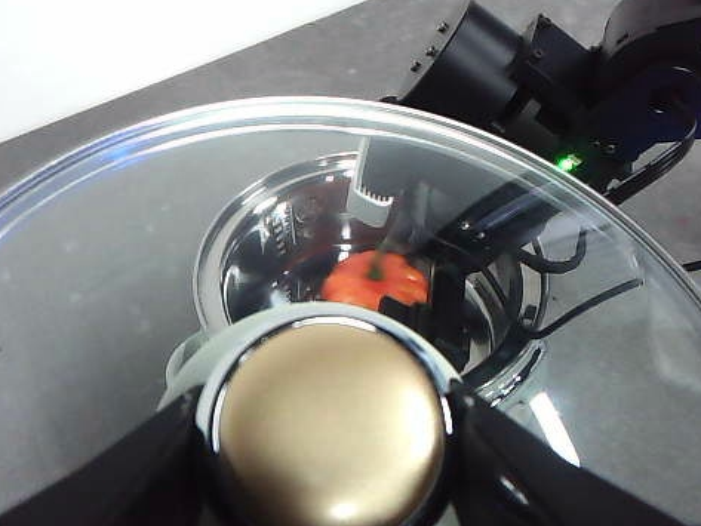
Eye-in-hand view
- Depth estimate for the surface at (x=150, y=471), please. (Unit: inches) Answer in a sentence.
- In camera coordinates, the surface at (x=150, y=471) has a depth of 3.6 in.
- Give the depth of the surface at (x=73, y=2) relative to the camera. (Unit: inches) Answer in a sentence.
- Looking through the camera, the surface at (x=73, y=2) is about 28.6 in away.
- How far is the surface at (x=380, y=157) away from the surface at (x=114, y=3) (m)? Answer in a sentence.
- The surface at (x=114, y=3) lies at a distance from the surface at (x=380, y=157) of about 0.615 m.
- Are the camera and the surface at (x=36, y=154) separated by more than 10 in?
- Yes.
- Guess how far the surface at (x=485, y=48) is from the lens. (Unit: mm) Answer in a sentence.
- The distance between the lens and the surface at (x=485, y=48) is 334 mm.
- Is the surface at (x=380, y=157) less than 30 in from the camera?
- Yes.
